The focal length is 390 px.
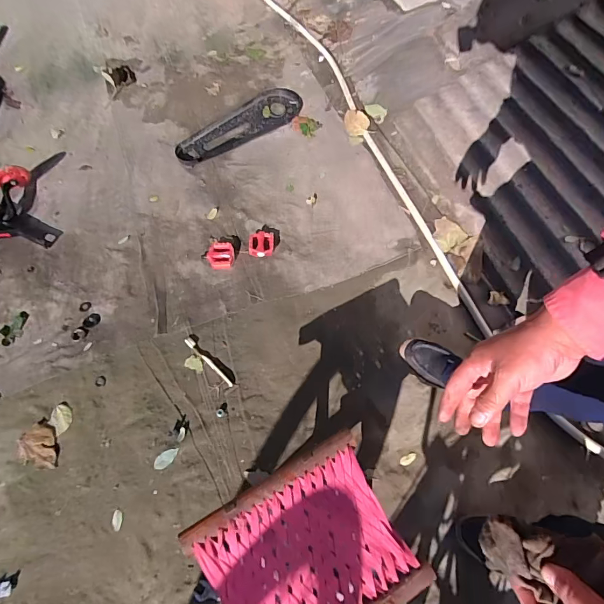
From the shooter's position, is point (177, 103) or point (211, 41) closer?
point (177, 103)

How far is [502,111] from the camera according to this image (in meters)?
1.22

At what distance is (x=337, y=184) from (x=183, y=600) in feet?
4.06

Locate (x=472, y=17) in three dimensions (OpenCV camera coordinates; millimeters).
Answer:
(590, -985, 1366)

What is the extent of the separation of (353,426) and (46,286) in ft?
3.06

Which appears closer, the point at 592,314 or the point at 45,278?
the point at 592,314

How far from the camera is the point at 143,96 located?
1491mm

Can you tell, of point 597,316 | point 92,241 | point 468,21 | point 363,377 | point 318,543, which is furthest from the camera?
point 468,21

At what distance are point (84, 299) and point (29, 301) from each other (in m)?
0.14

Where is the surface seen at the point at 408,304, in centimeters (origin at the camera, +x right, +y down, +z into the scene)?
(30.9, 0.7, 114.3)

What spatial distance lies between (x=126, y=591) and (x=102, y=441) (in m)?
0.31

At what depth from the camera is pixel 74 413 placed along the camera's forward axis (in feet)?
3.17

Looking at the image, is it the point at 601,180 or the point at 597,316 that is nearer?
the point at 597,316

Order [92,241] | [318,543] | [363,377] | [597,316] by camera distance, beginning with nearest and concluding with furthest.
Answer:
[597,316]
[318,543]
[363,377]
[92,241]

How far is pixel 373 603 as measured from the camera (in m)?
0.59

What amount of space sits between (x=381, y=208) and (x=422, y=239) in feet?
0.60

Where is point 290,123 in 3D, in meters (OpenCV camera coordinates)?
(-0.041, -0.664, 1.464)

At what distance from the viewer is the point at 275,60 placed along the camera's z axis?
63.18 inches

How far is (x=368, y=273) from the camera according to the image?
3.857 ft

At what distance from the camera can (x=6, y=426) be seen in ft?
3.07

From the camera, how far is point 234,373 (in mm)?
1042

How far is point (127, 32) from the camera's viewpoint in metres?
1.59

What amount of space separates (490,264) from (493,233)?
9.3 cm
